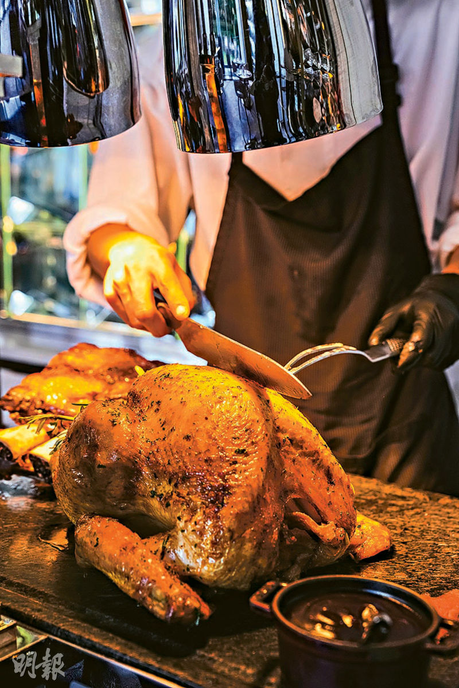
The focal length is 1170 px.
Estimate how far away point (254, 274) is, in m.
1.726
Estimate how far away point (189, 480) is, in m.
1.078
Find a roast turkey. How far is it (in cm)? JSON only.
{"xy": [199, 488], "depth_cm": 106.9}
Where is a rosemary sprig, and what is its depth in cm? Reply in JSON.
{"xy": [51, 419], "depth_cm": 136.5}
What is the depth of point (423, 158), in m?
1.633
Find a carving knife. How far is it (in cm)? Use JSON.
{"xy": [233, 356], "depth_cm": 118.9}
